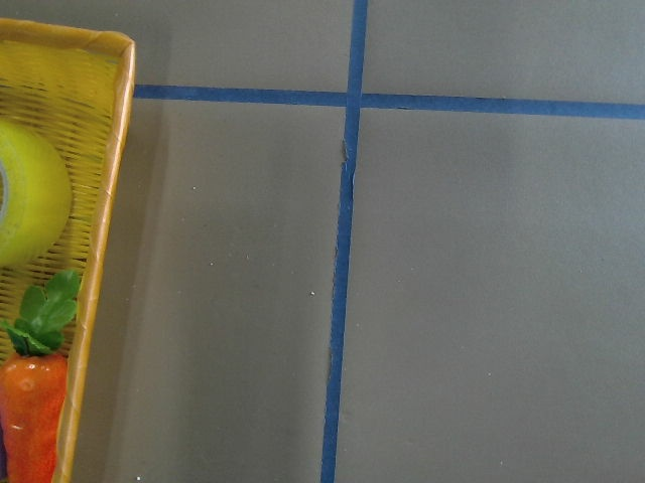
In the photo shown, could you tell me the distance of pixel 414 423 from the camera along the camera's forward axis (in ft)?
1.102

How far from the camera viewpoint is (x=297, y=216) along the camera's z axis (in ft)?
1.116

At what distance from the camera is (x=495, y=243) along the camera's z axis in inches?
12.99

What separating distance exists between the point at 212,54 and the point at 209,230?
13.0 cm

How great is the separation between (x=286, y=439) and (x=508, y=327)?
0.590 ft

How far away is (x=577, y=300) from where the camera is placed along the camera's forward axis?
32.6 centimetres

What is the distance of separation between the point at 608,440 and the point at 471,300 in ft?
0.448

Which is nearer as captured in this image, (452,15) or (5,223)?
(5,223)

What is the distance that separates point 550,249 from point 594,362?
3.37 inches

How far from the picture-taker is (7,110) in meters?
0.348

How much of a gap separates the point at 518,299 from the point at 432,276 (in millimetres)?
62

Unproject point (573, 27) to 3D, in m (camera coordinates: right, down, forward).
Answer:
(0.174, -0.148, 0.324)

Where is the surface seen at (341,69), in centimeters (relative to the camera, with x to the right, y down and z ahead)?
(1.3, -12.3, 33.7)

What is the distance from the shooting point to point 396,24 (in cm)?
33.3

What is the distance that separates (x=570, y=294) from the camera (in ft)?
1.072

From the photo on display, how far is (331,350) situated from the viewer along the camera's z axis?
1.115ft

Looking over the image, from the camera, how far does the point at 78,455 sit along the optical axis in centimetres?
35.4

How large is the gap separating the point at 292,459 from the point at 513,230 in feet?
0.755

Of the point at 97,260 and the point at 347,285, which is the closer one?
the point at 97,260

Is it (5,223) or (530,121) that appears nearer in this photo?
(5,223)

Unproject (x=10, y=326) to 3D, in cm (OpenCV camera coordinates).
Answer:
(-21.0, 5.8, 31.1)
